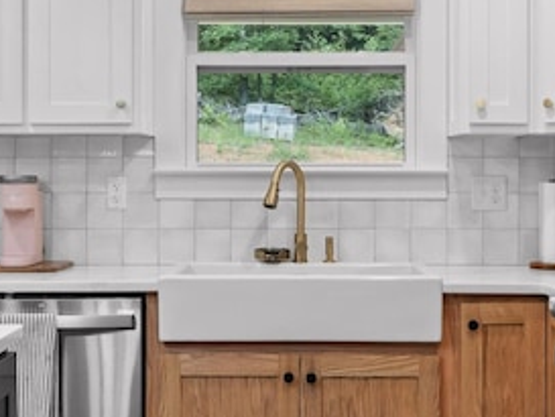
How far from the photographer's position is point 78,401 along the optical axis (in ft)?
10.8

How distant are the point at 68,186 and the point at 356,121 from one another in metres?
1.06

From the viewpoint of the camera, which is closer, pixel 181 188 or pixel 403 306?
pixel 403 306

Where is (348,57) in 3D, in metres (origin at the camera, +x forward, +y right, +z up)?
(3.92, 0.26, 0.54)

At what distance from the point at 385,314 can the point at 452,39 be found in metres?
1.06

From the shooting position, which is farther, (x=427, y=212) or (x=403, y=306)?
(x=427, y=212)

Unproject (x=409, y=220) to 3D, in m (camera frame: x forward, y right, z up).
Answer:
(3.90, 0.47, -0.04)

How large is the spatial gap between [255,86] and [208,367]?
1166mm

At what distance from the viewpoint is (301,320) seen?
127 inches

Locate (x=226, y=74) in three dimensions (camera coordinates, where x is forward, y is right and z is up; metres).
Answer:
(3.97, -0.18, 0.49)

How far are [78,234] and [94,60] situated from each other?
2.21ft

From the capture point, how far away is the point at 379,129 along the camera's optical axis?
13.0ft

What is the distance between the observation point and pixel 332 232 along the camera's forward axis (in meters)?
3.91

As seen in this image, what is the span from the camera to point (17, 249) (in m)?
3.71

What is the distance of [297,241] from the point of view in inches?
148

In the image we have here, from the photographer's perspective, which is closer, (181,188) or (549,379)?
(549,379)

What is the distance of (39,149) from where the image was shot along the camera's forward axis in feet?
12.8

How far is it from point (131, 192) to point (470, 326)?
1.34m

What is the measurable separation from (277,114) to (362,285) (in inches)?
38.7

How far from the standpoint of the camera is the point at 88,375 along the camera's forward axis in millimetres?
3296

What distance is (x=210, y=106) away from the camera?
13.0 feet
